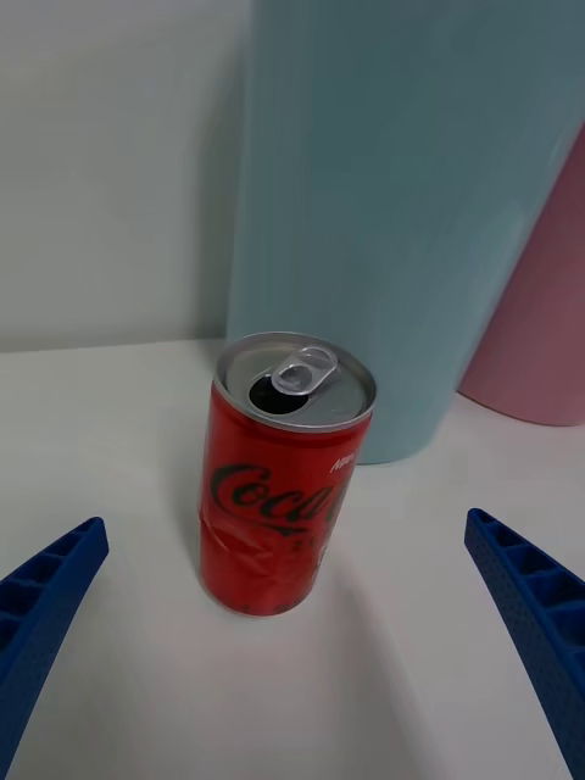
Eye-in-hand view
[request] Need to know how long the red can is before moving on. Use m. Tell me briefly.
[reply] Probably 0.112 metres.
[request] 0.1 metres: is the red can wider than that? Return a boolean.
[reply] false
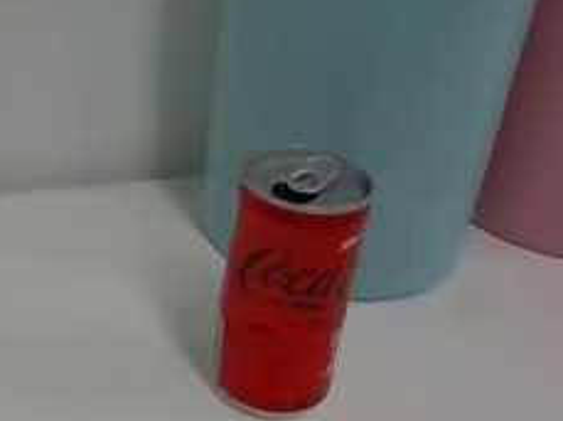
[request] Need to know how long the small red aluminum can is before moving on. Use m. Tell me briefly.
[reply] Probably 0.109 metres.
[request] 0.1 metres: is the small red aluminum can wider than that? Return a boolean.
[reply] false
